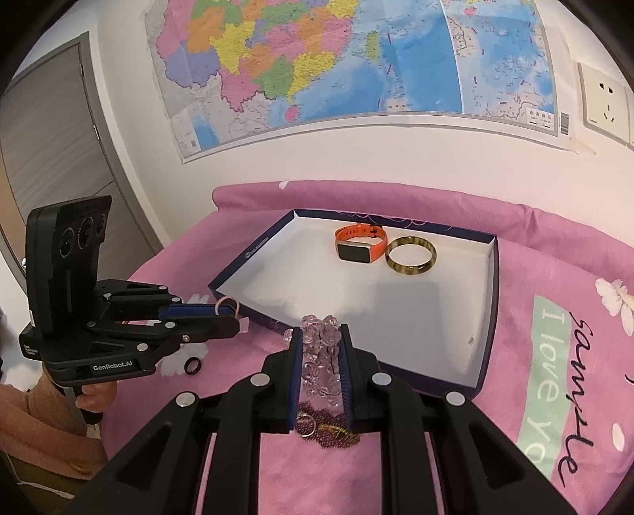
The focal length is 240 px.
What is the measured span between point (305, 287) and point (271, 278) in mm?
53

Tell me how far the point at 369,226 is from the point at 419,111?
0.581ft

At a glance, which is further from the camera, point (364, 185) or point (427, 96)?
point (364, 185)

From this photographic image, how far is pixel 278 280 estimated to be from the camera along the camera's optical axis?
0.30 meters

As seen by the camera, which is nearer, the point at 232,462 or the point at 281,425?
the point at 232,462

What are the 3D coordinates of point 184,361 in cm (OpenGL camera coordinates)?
(-15.2, -9.9, -23.3)

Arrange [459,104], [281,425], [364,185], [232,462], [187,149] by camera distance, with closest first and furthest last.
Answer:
1. [232,462]
2. [281,425]
3. [459,104]
4. [364,185]
5. [187,149]

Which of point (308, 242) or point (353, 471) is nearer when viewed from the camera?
point (353, 471)

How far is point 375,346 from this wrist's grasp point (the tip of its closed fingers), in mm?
91

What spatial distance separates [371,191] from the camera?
1.171ft

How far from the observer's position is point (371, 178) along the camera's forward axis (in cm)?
36.4

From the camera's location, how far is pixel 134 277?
417mm

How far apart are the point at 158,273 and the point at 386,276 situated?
41.4 centimetres

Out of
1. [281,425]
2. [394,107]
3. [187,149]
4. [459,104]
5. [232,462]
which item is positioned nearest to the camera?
[232,462]

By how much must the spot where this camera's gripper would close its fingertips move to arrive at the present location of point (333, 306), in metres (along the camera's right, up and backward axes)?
(0.014, 0.003, -0.118)

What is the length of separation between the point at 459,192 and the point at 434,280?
15.1cm

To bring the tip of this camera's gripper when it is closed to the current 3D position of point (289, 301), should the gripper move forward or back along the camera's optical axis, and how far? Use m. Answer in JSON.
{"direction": "forward", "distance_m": 0.138}

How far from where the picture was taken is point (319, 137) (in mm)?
363

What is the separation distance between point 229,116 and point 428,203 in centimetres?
44.4

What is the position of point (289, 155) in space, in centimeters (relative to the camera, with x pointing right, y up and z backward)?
(-5.4, 22.7, -42.2)

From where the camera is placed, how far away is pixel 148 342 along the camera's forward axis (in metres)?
0.12

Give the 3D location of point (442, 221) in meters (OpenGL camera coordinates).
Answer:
(0.176, 0.075, -0.307)

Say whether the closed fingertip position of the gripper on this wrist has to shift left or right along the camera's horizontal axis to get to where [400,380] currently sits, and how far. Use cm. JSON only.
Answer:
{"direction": "right", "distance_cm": 2.7}

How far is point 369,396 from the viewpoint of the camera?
0.07 metres

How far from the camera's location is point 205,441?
0.06 meters

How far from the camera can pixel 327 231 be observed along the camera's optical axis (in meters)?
0.35

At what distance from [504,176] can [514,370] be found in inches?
9.58
